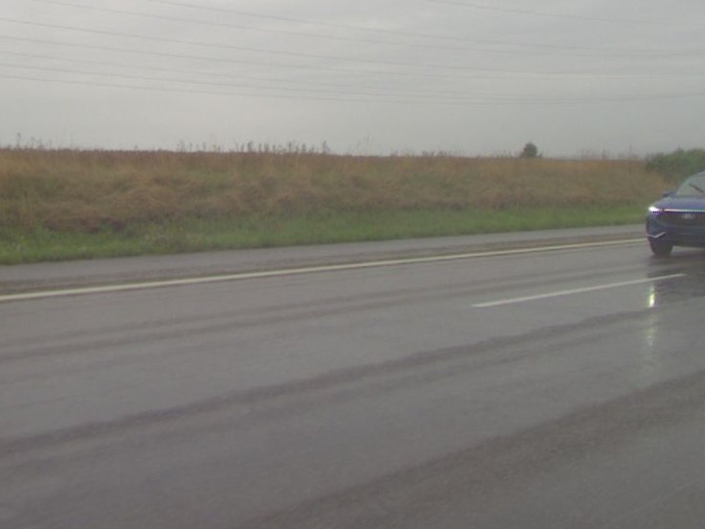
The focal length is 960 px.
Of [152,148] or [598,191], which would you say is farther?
[598,191]

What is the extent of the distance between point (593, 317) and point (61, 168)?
1594 centimetres

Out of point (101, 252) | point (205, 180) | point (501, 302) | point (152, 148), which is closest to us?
point (501, 302)

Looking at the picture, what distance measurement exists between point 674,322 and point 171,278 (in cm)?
617

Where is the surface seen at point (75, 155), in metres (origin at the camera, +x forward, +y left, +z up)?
(27.92, 8.31, 3.10)

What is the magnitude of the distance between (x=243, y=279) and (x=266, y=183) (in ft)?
44.2

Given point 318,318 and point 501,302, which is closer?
point 318,318

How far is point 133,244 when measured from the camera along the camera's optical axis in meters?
17.4

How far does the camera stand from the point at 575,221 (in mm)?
30423

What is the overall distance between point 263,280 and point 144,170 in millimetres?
12311

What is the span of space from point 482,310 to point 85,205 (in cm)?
1183

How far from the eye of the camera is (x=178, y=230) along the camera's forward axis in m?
21.2

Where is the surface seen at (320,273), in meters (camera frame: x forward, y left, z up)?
(13.95, 0.49, -0.13)

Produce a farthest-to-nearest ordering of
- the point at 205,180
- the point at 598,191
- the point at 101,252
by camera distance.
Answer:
the point at 598,191
the point at 205,180
the point at 101,252

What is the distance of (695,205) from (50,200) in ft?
41.6

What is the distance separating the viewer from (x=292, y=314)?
397 inches

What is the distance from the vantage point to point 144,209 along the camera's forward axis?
21.5m

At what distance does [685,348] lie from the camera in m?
9.07

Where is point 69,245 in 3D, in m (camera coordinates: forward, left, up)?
(16.41, 4.97, 0.27)

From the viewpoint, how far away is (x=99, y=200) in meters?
21.1

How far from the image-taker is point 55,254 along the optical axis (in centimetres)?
1581

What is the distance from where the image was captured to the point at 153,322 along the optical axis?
30.1ft

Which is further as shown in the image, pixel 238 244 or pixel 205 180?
pixel 205 180
